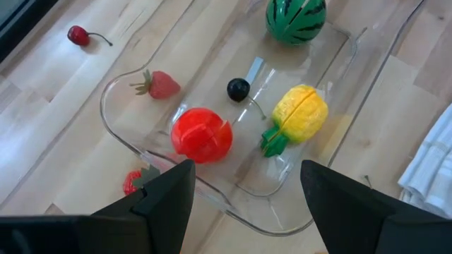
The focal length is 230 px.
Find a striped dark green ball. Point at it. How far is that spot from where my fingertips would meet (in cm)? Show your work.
Where the fingertips would meet: pixel (249, 168), depth ≈ 11.0 cm
Striped dark green ball: pixel (295, 16), depth ≈ 22.7 cm
Forward = object depth − fingertip depth = 22.7 − 11.0 = 11.7 cm
Right of the fingertips ≈ 5.8 cm
Down from the fingertips ≈ -13.2 cm
Total distance = √(forward² + right² + down²) = √(11.7² + 5.8² + (-13.2)²) = 18.6 cm
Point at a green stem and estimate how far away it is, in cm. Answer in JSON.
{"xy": [275, 142], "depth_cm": 22.7}
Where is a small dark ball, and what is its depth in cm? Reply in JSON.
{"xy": [237, 89], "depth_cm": 25.0}
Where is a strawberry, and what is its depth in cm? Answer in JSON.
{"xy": [162, 84], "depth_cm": 25.3}
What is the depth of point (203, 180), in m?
0.25
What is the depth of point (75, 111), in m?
0.28
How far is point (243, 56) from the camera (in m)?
0.28
